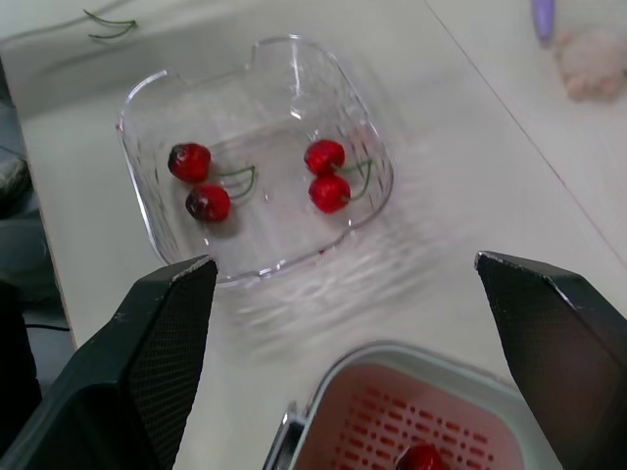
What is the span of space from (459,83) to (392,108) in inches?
2.77

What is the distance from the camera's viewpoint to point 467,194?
30.6cm

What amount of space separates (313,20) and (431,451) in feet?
1.212

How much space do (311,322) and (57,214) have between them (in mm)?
213

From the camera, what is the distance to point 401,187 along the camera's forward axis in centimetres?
30.5

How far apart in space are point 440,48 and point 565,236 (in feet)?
0.667

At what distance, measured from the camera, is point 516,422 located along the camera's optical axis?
0.714ft

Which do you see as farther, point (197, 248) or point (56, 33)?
point (56, 33)

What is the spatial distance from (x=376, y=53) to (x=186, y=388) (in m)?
0.352

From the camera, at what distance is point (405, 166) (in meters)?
0.312

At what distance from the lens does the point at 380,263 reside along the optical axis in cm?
28.3

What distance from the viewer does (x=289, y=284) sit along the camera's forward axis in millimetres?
277

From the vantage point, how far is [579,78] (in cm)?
32.9

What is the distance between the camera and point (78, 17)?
36.2 centimetres

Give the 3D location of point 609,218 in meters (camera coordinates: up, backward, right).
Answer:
(0.013, -0.302, 0.235)

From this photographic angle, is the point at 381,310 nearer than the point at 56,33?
Yes

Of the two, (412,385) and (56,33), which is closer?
(412,385)

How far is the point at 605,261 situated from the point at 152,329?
13.25 inches

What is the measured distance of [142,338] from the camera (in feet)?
0.198

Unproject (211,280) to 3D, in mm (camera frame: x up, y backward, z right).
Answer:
(-11, -96, -26)

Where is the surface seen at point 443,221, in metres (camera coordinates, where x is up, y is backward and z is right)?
(0.011, -0.297, 0.099)
